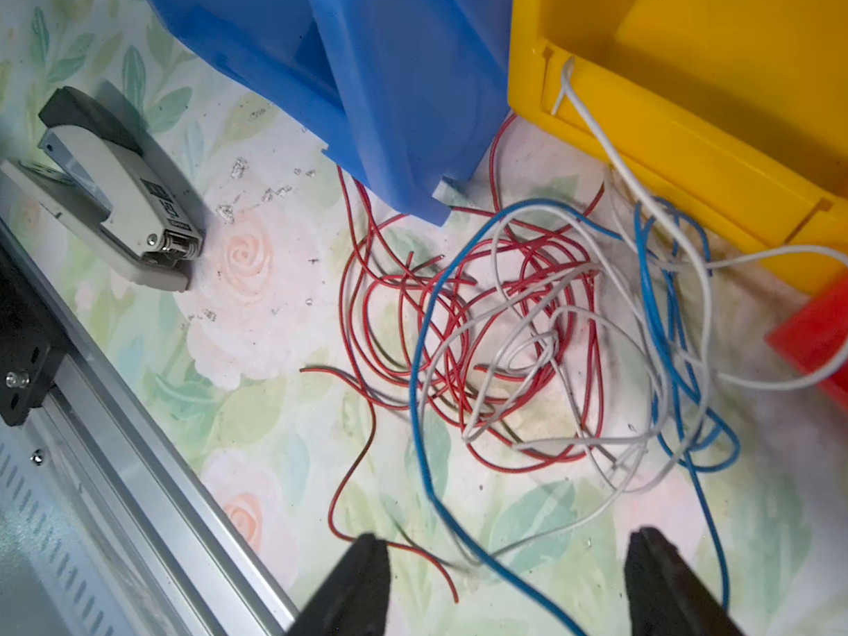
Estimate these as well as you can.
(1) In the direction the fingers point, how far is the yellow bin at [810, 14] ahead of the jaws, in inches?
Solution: 5.0 inches
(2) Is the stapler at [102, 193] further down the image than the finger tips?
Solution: no
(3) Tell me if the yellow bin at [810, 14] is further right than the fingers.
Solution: yes
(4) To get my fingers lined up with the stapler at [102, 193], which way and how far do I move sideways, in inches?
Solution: left 8.9 inches
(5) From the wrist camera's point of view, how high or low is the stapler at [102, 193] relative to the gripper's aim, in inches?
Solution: up 0.4 inches
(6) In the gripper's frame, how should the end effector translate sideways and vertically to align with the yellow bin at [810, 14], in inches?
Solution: right 4.3 inches, up 3.7 inches
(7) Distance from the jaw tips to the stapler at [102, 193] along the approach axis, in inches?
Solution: 7.7 inches
